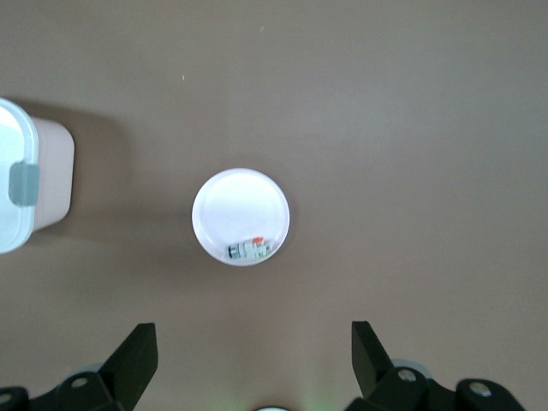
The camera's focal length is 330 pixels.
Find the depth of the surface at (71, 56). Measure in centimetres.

Roughly 61.1 centimeters

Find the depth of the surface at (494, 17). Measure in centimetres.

Roughly 57.4 centimeters

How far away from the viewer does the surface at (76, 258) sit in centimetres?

Roughly 66.7 centimeters

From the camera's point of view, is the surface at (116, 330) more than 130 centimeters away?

No

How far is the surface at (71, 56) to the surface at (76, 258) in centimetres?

Roughly 39.0 centimeters

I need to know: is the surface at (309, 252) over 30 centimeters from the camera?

Yes

